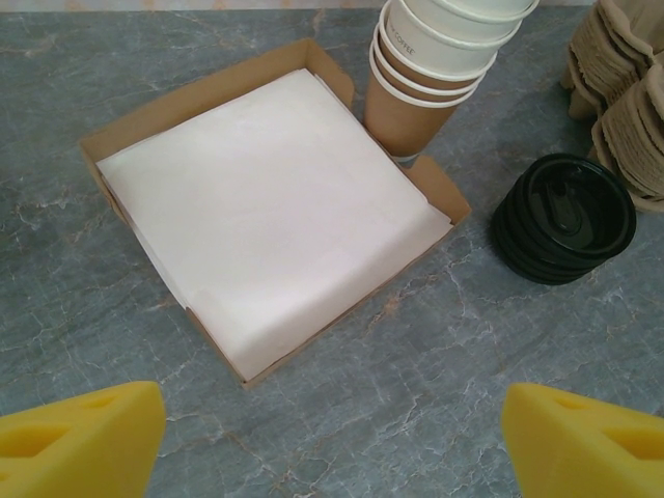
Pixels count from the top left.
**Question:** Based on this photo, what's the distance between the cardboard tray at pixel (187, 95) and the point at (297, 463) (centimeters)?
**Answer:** Around 28.4 cm.

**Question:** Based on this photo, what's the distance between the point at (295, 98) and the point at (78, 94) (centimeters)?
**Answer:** Around 19.6 cm.

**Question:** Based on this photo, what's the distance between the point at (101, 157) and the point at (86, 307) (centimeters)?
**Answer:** Around 11.2 cm.

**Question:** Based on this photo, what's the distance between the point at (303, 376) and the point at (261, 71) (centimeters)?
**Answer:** Around 25.4 cm.

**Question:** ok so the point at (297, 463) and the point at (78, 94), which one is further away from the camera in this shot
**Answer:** That's the point at (78, 94).

